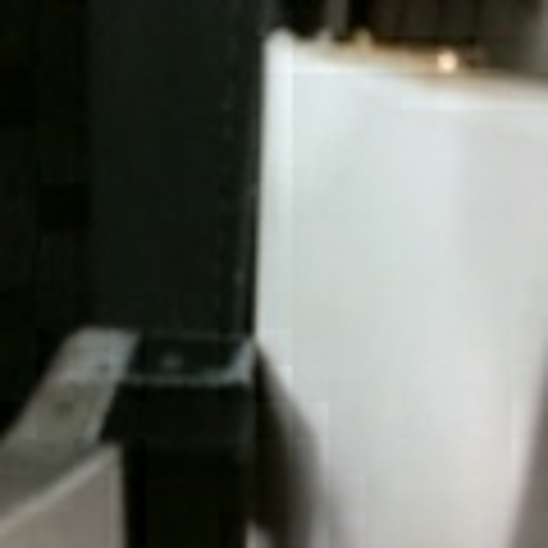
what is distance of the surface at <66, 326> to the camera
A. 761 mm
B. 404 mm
B
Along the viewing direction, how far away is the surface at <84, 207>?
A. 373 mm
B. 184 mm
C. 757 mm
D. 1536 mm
A
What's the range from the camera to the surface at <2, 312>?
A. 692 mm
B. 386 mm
B
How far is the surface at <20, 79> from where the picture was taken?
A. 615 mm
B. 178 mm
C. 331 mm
C
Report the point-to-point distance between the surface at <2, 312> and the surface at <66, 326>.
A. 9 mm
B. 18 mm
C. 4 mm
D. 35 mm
D
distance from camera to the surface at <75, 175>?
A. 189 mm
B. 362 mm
B
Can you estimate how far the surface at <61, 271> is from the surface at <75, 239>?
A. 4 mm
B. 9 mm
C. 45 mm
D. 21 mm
D
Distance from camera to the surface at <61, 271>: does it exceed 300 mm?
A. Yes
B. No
A
